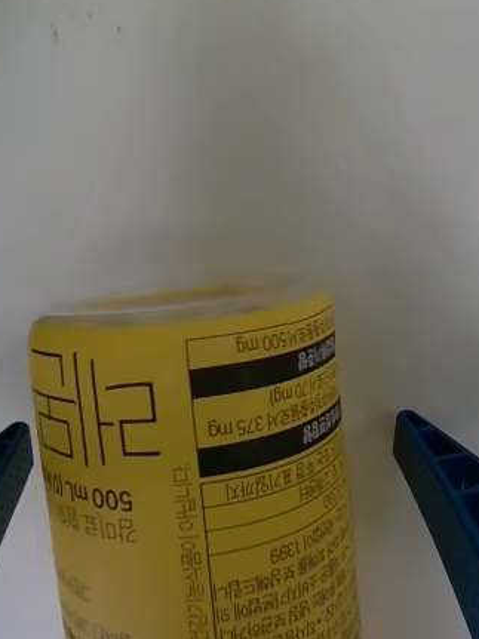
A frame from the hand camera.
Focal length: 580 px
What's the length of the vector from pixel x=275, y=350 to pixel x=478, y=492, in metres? 0.052 metres
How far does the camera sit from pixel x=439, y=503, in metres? 0.122 metres
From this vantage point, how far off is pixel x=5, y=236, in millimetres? 177 millimetres
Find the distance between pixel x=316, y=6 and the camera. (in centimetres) 13.7 centimetres
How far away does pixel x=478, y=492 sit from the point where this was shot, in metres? 0.119 metres
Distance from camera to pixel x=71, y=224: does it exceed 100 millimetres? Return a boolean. true
